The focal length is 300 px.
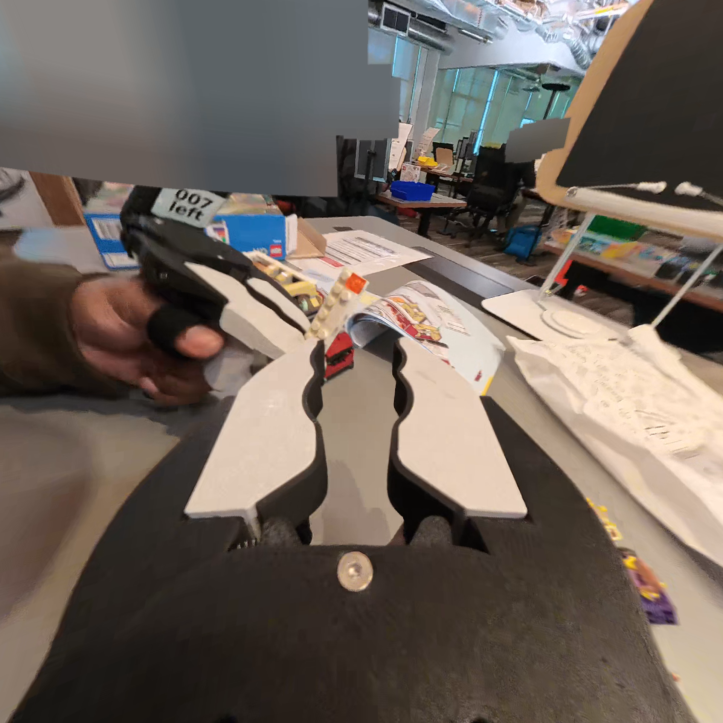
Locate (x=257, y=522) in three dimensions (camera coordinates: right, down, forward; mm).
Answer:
(-22, 34, 63)

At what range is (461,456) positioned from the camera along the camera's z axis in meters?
0.07

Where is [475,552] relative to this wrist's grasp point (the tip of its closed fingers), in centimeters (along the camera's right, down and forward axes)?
(2.0, 4.1, -9.2)

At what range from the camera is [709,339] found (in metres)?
1.37

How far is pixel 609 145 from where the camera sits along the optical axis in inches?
15.59

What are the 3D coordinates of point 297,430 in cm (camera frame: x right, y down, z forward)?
(-1.7, 1.9, 8.2)

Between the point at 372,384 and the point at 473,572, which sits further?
the point at 372,384

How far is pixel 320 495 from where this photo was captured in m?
0.08

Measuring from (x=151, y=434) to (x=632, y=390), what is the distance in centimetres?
45.6

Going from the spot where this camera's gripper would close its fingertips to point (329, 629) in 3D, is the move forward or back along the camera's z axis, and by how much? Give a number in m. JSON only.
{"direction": "back", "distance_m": 0.101}

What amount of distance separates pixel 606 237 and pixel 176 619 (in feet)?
6.39

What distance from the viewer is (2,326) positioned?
0.19 metres

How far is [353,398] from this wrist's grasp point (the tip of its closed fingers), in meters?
0.15

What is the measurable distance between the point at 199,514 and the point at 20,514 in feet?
0.69

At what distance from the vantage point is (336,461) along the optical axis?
22.8 cm

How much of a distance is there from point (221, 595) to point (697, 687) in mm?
243

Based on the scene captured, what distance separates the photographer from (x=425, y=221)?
252.2 cm

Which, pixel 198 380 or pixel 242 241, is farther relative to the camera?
pixel 242 241

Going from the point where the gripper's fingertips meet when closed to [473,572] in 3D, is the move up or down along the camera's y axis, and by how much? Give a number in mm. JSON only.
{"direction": "down", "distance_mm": 43}

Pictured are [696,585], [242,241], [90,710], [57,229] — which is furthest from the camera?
[57,229]

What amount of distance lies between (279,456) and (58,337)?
8.48 inches

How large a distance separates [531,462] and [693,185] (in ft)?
1.58

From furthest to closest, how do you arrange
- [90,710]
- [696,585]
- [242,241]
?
1. [242,241]
2. [696,585]
3. [90,710]

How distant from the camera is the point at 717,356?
66.47 inches

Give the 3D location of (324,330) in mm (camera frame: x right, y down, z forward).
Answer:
(-20, -17, 163)

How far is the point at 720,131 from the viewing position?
326 millimetres

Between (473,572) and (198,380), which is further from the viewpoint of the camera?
(198,380)
